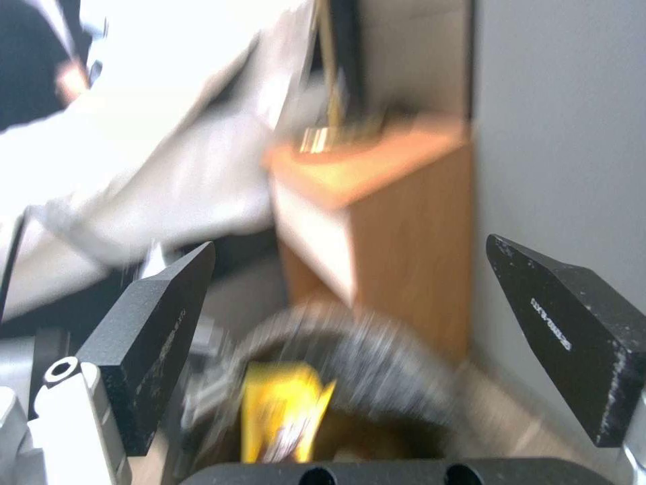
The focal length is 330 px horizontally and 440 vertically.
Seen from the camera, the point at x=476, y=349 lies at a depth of 32.4 inches.
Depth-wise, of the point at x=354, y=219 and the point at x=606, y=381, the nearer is the point at x=606, y=381.
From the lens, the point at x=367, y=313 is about 23.4 inches away.
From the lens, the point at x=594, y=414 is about 3.0 inches away.
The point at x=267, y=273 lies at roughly 41.1 inches from the camera.
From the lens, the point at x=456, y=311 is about 29.5 inches away.
